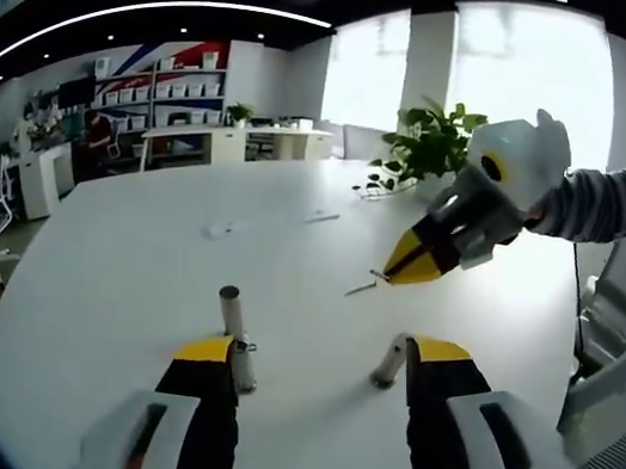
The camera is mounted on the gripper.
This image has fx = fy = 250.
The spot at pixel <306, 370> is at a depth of 22.3 centimeters.
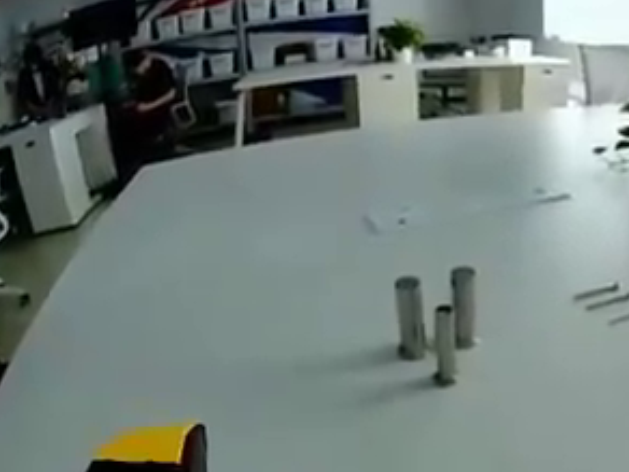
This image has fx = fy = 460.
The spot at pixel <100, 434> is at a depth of 30.7 centimeters.
